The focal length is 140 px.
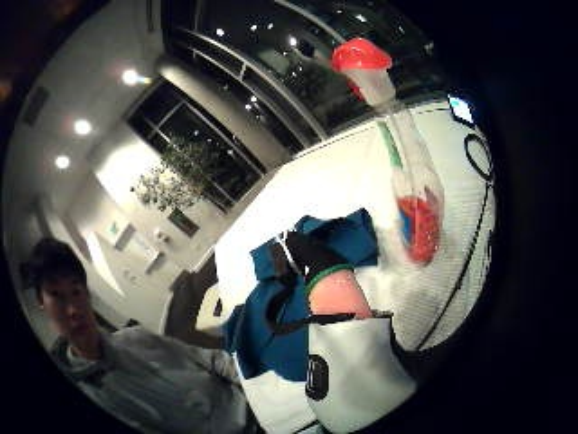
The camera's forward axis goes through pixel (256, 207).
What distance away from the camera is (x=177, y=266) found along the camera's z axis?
2.938 meters

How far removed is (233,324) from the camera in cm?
25.3

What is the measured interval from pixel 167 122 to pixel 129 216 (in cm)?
249.2

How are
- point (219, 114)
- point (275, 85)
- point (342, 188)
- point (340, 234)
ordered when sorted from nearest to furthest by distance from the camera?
1. point (340, 234)
2. point (342, 188)
3. point (275, 85)
4. point (219, 114)

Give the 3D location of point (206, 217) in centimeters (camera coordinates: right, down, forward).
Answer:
(-111.5, 23.7, 305.1)

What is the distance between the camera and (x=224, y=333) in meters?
0.234

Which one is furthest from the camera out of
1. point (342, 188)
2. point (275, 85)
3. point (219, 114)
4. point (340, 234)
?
point (219, 114)

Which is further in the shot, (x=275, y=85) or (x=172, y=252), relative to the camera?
(x=172, y=252)

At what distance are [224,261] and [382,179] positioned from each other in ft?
2.310

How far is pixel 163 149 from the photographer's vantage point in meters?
2.910

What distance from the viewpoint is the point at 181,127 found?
2.947 meters

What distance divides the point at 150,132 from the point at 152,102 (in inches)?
36.18

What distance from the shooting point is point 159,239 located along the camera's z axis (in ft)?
8.972

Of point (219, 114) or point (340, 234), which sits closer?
point (340, 234)

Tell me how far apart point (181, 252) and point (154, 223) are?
906mm

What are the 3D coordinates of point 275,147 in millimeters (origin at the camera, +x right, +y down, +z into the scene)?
(380, -1193, 2631)

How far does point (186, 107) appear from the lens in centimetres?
286.3

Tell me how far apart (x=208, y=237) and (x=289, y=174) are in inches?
107.24

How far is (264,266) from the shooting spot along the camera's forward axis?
30.0 cm

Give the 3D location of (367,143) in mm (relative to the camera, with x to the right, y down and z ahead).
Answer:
(414, -237, 402)

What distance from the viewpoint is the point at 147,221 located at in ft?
8.641

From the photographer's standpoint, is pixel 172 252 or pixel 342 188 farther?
pixel 172 252

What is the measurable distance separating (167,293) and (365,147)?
4.277m
